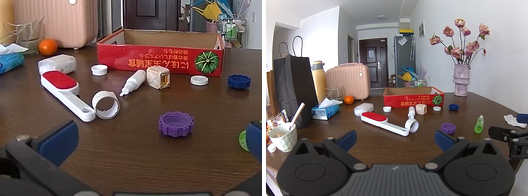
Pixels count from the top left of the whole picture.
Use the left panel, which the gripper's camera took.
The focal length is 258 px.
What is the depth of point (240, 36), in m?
2.348
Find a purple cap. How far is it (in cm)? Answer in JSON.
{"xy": [176, 123], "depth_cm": 39.5}
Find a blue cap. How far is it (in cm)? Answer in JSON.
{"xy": [239, 81], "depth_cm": 55.8}
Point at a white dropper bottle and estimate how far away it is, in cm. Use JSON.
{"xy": [134, 83], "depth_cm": 53.5}
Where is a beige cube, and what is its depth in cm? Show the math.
Location: (159, 78)
Edge pixels: (146, 77), (169, 77)
Size in pixels = 169 - 146 = 23 px
Physical size ≈ 5.1 cm
Depth = focal length · physical size / size in pixels = 258 · 5.1 / 23 = 57.2 cm
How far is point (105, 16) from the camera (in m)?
4.350
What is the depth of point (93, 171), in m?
0.299
